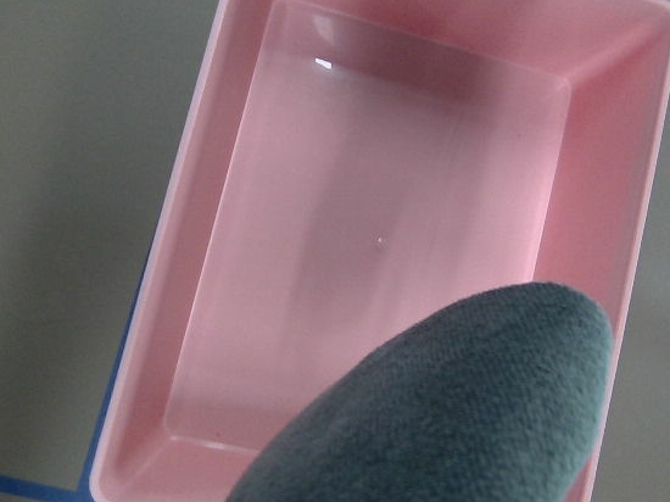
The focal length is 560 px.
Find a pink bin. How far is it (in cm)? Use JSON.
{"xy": [411, 140], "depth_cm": 39.4}
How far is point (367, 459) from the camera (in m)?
0.129
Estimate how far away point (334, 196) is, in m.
0.385
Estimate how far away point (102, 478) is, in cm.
27.1
